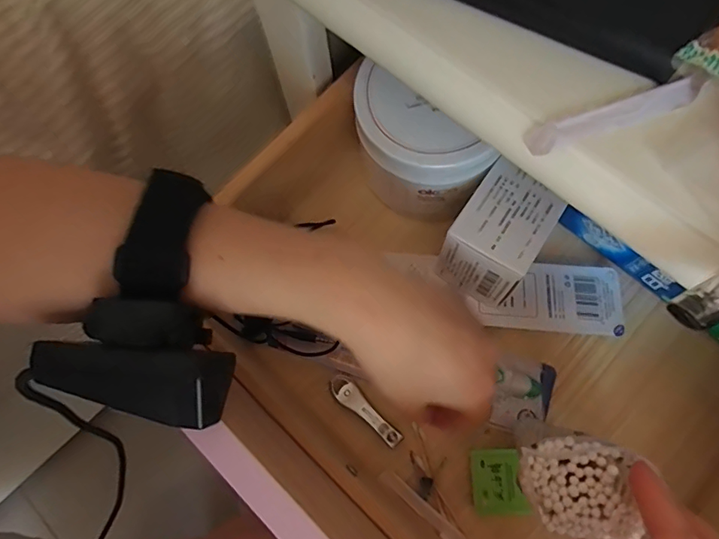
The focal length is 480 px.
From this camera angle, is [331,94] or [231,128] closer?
[331,94]

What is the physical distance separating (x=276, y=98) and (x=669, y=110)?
279 mm

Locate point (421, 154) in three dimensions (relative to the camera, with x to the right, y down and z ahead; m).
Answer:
(0.038, -0.070, 0.291)

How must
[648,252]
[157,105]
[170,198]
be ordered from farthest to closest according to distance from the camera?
[157,105] > [170,198] > [648,252]

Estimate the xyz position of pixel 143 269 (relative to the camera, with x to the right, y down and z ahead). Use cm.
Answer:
(-8.3, 0.0, 18.6)

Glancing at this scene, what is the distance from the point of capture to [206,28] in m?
0.318

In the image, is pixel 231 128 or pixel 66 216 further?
pixel 231 128

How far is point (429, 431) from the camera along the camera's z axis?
32.7 cm

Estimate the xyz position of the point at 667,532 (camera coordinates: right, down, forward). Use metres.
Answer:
(0.116, 0.099, 0.177)

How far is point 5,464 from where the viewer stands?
52.4 centimetres

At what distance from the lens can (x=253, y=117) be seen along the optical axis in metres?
0.381

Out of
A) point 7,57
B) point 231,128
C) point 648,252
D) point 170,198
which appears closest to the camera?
point 648,252

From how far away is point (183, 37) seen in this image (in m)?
0.315

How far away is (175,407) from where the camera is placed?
18.1cm

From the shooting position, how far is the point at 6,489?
57.5cm

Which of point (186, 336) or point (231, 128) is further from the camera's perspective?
point (231, 128)

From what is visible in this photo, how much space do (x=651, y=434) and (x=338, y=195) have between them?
0.288 meters

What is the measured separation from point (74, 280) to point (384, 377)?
0.450 ft

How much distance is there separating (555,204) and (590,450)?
0.469 ft

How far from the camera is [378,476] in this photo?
31.8 centimetres

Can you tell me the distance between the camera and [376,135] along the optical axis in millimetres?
296

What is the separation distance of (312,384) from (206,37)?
0.809 feet

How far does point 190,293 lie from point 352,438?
181mm
